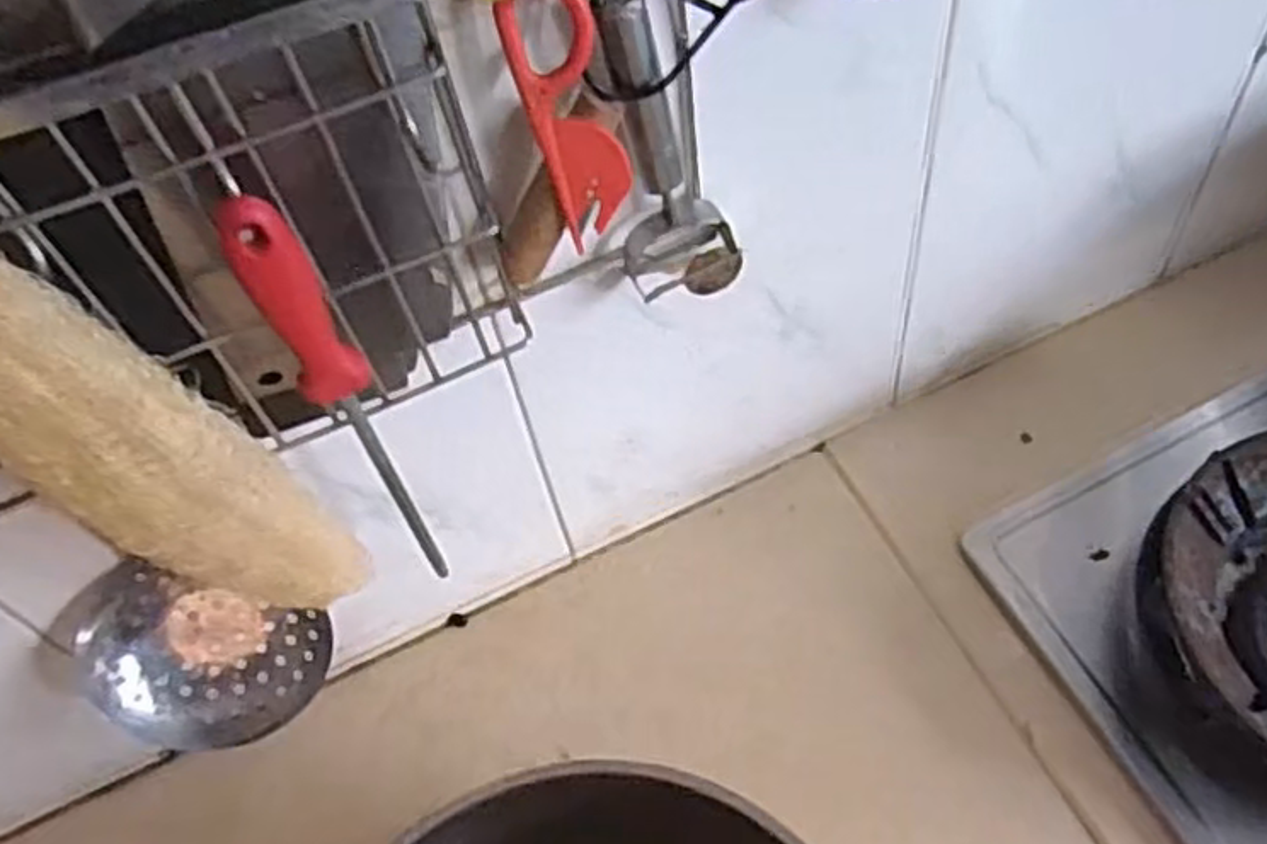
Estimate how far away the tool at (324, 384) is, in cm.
43.4
